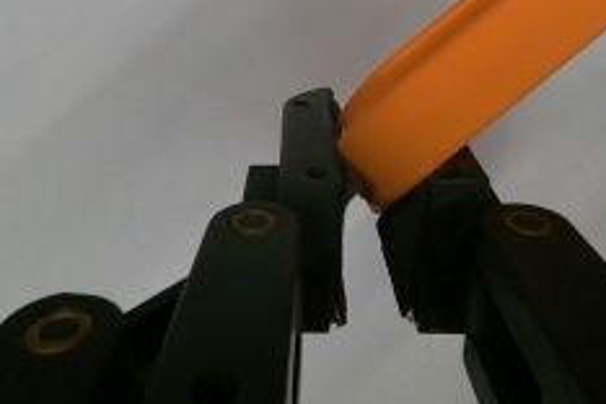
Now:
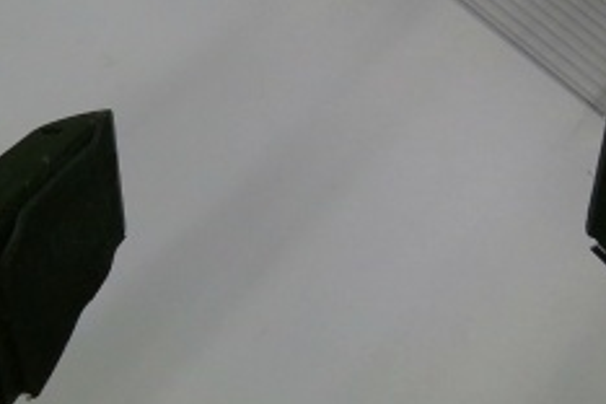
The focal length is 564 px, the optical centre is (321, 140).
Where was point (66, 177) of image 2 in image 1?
on the gripper
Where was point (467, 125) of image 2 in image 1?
hidden
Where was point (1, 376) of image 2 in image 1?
on the gripper
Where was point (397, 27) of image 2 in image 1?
out of view
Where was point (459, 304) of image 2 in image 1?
hidden
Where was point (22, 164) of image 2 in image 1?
on the gripper
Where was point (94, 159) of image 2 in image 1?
on the gripper
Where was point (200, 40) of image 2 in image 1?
out of view
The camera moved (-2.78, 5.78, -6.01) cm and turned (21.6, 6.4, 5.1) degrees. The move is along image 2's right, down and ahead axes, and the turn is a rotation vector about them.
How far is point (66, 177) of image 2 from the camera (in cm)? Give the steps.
In image 1: it moves with the camera, so can't triangulate
Depth ≈ 7.8 cm
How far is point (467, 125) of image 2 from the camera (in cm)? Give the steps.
In image 1: hidden, so can't triangulate
Depth ≈ 32.2 cm
